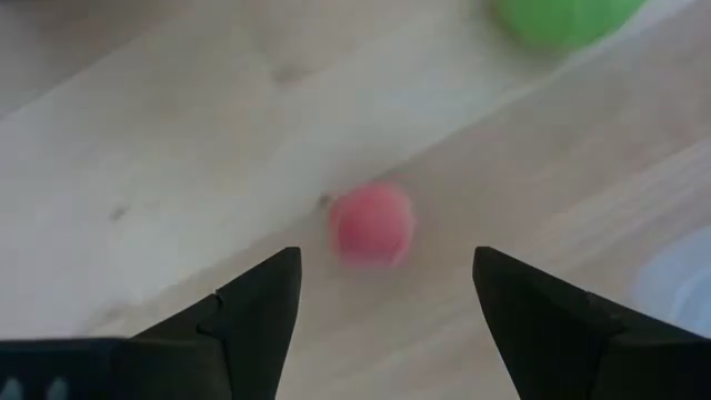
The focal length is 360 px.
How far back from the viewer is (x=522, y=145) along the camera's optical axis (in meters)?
0.14

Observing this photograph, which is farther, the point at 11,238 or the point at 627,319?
the point at 11,238

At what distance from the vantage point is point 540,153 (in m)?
0.14

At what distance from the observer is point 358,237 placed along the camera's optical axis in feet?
0.46

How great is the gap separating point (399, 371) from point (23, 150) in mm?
178

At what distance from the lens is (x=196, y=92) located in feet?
0.46

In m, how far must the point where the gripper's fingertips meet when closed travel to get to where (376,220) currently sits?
0.03

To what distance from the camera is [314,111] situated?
0.459ft

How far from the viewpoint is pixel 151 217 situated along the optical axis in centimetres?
14.5

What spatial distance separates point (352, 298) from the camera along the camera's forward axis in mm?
145

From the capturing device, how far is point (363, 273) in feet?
0.47

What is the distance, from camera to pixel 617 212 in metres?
0.14

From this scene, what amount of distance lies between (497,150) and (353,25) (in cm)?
7.3

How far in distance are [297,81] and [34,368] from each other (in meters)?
0.12

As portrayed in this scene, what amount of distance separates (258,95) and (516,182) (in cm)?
10.6

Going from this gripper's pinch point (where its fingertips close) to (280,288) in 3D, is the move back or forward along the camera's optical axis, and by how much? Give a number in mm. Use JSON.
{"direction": "back", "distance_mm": 26}

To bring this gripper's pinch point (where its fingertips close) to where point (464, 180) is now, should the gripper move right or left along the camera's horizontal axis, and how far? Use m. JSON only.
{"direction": "right", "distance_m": 0.031}

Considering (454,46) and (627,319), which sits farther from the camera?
(454,46)

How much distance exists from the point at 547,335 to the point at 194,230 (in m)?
0.13

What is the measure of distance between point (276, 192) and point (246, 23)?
66 millimetres

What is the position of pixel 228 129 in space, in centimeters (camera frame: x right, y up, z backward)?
(-5.1, 2.9, -14.1)

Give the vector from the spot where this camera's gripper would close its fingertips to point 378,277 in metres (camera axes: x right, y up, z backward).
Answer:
(-0.002, -0.010, -0.035)

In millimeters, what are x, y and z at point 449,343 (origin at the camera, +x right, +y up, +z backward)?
(37, -57, -146)

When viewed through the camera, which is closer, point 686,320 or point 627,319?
point 627,319

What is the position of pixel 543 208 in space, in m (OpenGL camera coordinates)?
(0.073, -0.002, -0.140)
